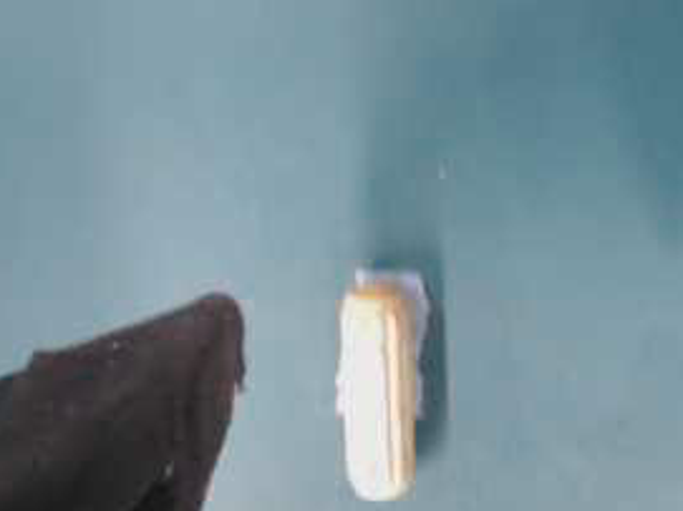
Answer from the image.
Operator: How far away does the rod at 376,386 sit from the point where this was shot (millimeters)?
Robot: 192 millimeters
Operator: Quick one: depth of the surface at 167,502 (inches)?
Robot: 5.4 inches
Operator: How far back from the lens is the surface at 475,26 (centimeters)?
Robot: 18.4 centimeters
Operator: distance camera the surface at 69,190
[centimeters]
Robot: 19.7 centimeters
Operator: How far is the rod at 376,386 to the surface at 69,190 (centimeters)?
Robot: 4.3 centimeters
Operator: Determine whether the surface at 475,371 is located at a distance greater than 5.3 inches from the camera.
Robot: yes
